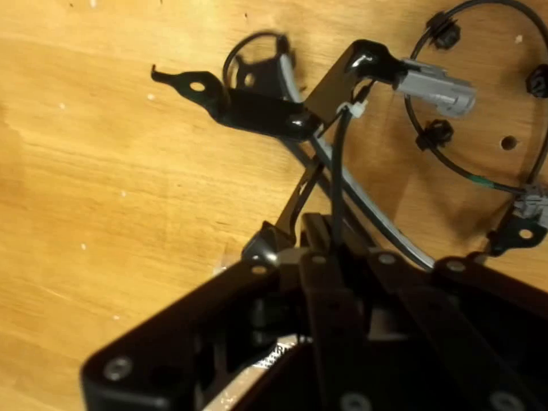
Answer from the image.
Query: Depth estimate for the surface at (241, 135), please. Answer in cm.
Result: I'd estimate 33.3 centimeters.
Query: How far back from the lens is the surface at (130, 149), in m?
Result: Depth: 0.361 meters.
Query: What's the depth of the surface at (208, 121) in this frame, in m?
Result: The camera is 0.337 meters from the surface at (208, 121).
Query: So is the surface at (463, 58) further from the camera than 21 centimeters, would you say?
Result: Yes.
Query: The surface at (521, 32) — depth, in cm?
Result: Depth: 27.2 centimeters.
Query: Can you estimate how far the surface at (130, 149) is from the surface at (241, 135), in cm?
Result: That's roughly 10.4 centimeters.
